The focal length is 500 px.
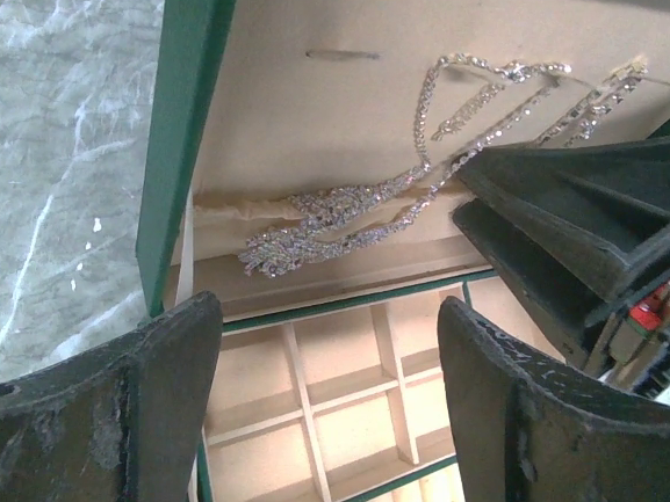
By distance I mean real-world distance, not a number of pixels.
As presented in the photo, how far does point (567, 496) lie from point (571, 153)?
13.9 centimetres

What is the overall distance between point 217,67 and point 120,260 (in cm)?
18.5

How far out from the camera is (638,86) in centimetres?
17.5

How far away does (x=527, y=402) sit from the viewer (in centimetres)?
7.5

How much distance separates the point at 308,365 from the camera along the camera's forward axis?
0.238m

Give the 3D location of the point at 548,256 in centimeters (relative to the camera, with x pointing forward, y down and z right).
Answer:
(19.8, 0.2, 8.6)

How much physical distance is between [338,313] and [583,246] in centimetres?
12.4

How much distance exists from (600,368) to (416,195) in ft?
0.304

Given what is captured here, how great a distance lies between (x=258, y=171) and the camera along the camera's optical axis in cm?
15.2

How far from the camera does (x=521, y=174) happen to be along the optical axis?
6.90 inches

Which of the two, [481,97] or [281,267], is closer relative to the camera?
[481,97]

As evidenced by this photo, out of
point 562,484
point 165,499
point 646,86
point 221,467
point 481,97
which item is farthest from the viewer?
point 221,467

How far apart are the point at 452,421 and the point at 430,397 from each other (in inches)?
5.48

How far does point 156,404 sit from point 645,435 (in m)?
0.085

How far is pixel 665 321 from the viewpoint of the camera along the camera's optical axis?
0.139 m

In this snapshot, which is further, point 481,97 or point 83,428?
point 481,97

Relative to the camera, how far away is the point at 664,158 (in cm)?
16.3

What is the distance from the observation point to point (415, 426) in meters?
0.252

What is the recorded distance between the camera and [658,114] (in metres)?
0.205

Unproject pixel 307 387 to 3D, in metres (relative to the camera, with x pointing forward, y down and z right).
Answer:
(0.235, 0.064, -0.013)

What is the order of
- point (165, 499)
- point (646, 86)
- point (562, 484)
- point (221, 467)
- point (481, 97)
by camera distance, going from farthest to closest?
point (221, 467)
point (646, 86)
point (481, 97)
point (165, 499)
point (562, 484)

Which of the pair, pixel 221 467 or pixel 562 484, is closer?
pixel 562 484

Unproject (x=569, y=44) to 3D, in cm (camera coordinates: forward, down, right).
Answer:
(13.9, -5.9, 6.7)
